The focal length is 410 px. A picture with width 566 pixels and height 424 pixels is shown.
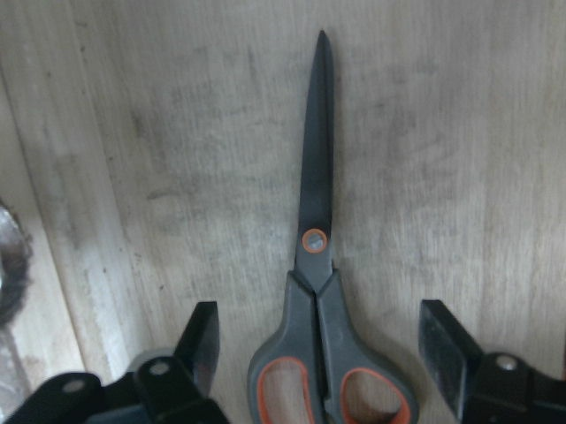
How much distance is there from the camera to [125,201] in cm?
17.3

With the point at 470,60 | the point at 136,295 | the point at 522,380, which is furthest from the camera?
the point at 136,295

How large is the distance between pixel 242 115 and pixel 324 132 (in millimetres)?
33

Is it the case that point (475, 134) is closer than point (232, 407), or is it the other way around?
point (475, 134)

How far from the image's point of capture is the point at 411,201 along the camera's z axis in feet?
0.568

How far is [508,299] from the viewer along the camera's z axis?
18.5 cm

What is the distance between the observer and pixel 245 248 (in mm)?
178

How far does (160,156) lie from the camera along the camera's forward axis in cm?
16.8

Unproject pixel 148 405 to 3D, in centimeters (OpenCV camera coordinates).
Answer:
(-3.0, 4.2, 8.8)

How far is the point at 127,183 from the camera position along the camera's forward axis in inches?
6.74

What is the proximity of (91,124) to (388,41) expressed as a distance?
119mm

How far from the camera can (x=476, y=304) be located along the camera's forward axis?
185 millimetres

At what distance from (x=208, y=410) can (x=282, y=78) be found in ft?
0.397

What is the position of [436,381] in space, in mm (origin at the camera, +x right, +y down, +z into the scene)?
(44, 51, 124)

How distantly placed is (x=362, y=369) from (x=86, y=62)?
17.0 centimetres

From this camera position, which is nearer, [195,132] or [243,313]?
[195,132]

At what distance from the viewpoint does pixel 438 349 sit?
12.4cm

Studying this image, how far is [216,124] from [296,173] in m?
0.038

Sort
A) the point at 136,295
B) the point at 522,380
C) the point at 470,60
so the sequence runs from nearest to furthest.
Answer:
1. the point at 522,380
2. the point at 470,60
3. the point at 136,295

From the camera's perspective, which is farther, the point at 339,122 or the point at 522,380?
the point at 339,122

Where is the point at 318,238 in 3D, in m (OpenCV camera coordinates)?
(0.012, 0.012, 0.170)

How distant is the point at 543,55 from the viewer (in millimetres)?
159

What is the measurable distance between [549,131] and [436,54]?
0.184 feet
